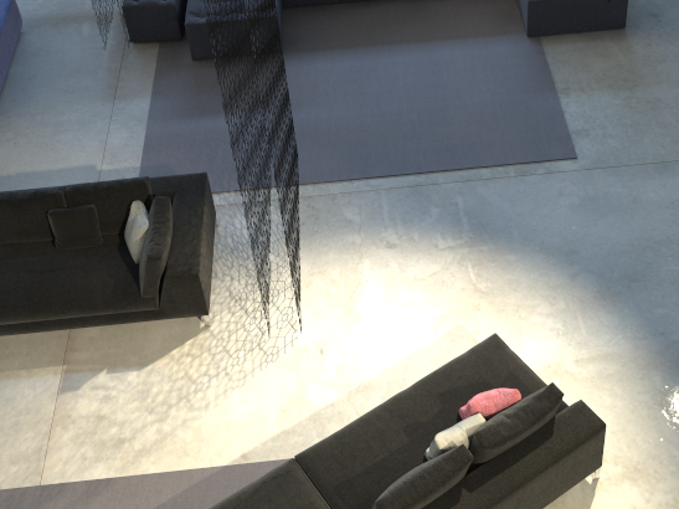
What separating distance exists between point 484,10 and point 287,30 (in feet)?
6.38

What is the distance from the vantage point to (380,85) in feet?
32.0

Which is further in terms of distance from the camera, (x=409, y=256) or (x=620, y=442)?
(x=409, y=256)

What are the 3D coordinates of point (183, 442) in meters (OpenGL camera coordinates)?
(-1.00, -1.19, -7.36)

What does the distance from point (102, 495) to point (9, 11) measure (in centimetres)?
531

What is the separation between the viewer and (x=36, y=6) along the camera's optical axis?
11138mm

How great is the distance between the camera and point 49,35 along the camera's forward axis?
1076 centimetres

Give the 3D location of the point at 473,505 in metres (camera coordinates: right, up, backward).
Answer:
(0.75, -1.37, -6.20)

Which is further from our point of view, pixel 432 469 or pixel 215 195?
pixel 215 195

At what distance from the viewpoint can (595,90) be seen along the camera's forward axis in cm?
945

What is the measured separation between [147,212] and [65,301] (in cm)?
81

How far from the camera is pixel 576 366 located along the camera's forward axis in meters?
7.46

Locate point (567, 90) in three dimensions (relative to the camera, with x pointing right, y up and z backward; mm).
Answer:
(2029, 1451, -9482)

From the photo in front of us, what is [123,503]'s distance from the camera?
23.3 ft

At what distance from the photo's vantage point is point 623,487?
22.4 feet

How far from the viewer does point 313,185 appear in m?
8.92

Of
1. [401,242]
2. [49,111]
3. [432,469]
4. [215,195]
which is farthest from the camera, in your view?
[49,111]

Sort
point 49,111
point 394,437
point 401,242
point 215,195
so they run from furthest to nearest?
point 49,111
point 215,195
point 401,242
point 394,437

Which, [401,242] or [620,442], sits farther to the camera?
[401,242]

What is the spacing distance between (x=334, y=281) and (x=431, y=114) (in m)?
2.02

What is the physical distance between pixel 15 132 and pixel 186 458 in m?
3.90

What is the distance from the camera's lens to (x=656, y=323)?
7635mm

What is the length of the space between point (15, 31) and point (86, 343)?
403cm
